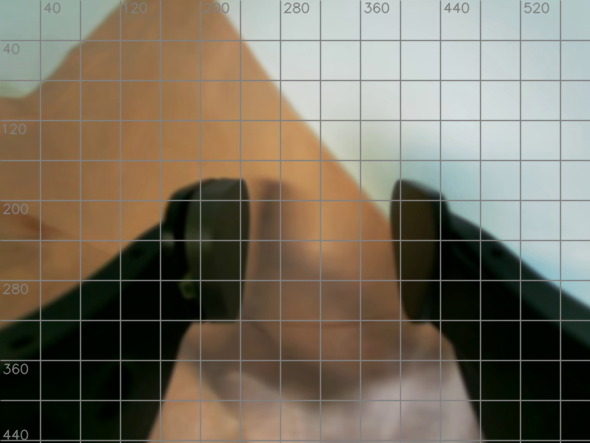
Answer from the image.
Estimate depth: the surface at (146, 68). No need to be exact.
roughly 186 mm
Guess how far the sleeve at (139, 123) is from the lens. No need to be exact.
roughly 185 mm
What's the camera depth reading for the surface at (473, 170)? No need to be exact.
roughly 128 mm
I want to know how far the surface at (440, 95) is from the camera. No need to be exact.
roughly 138 mm
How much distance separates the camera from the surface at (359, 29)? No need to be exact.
roughly 154 mm
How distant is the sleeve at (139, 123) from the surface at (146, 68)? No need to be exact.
roughly 30 mm
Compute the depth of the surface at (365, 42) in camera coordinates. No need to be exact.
roughly 152 mm
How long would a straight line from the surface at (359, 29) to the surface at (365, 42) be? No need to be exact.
roughly 8 mm
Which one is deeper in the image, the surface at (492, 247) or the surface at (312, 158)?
the surface at (312, 158)
